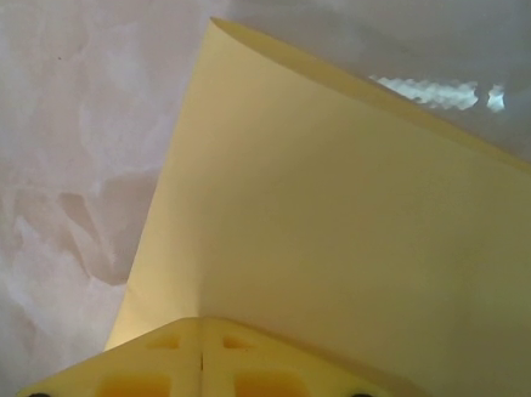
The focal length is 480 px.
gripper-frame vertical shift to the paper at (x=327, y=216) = Up 0.033 m.
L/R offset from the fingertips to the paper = Right 0.018 m.
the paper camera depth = 0.072 m.
